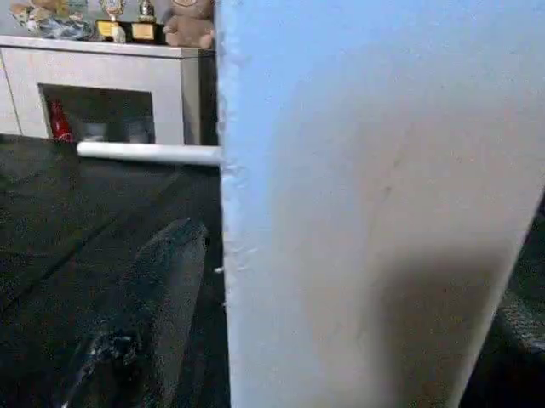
Guess how far the surface at (211, 293) is from the lens. Report lengths in inches. Reply in plain English.
Answer: From the viewpoint of this photo, the surface at (211, 293) is 12.3 inches away.
Say the depth of the surface at (199, 158). Report lengths in inches. Reply in plain English.
Answer: From the lens, the surface at (199, 158) is about 23.8 inches away.
What distance separates the surface at (526, 293) from the camera? Report lengths in inches. Reply in plain English.
Answer: From where the picture was taken, the surface at (526, 293) is about 12.6 inches away.
What's the depth to the surface at (163, 39)? Report lengths in inches. Reply in plain English.
Answer: The depth of the surface at (163, 39) is 32.8 inches.
How far is the surface at (215, 309) away from the surface at (152, 227)? Report lengths in inches. Reply in plain English.
Answer: Taking depth into account, the surface at (215, 309) and the surface at (152, 227) are 6.8 inches apart.
Q: distance between the surface at (211, 293) and the surface at (526, 293)? Report lengths in inches. Reply in plain English.
Answer: The distance separating the surface at (211, 293) and the surface at (526, 293) is roughly 11.9 inches.
Depth estimate for the surface at (152, 227), please. Report lengths in inches. Reply in plain English.
Answer: The surface at (152, 227) lies at roughly 16.6 inches from the camera.
At what distance from the camera does the surface at (215, 309) appear? Report lengths in inches. Reply in plain English.
Answer: In this image, the depth of the surface at (215, 309) is roughly 11.6 inches.
